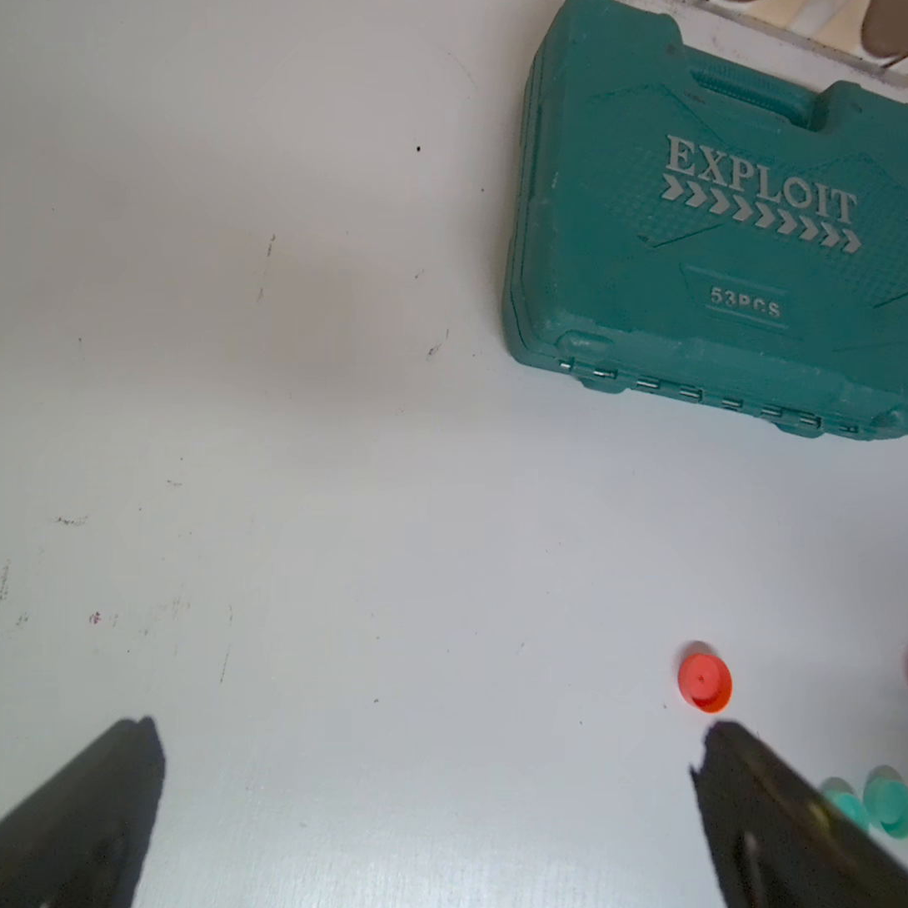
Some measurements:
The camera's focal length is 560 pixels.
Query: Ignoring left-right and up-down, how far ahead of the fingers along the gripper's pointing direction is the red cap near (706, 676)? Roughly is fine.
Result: 14 cm.
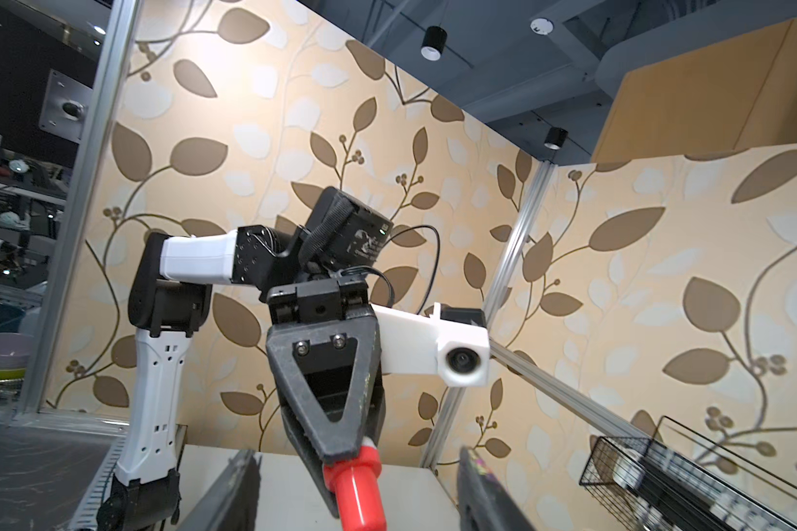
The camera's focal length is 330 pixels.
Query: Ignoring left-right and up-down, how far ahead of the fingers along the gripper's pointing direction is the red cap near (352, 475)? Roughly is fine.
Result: 3 cm.
